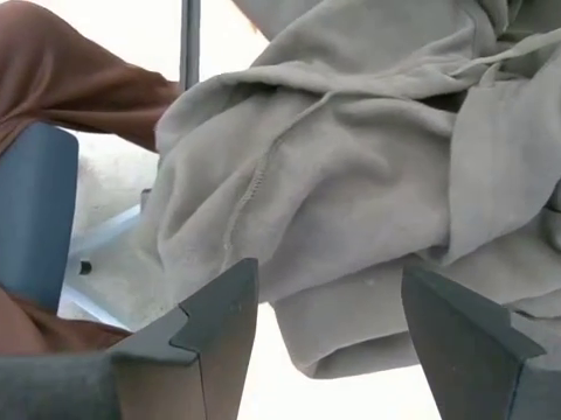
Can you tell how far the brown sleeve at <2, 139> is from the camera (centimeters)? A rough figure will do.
60 cm
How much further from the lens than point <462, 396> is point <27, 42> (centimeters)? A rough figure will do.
52 cm
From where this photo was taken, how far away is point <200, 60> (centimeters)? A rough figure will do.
36 cm
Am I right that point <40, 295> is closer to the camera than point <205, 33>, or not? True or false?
false
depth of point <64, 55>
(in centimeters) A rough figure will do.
64 cm
